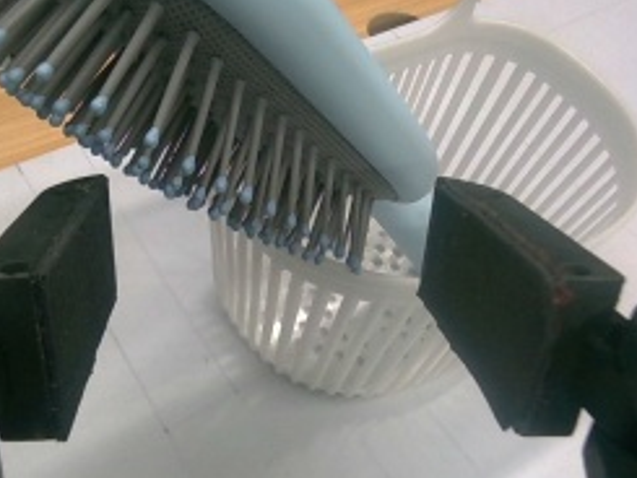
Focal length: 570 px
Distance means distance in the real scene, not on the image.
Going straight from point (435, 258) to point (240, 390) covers 12.6 cm.
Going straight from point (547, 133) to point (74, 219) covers 19.0 cm.
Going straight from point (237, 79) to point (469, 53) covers 16.1 cm.
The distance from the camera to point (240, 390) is 21.4 cm.
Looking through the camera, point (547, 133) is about 22.6 cm away.
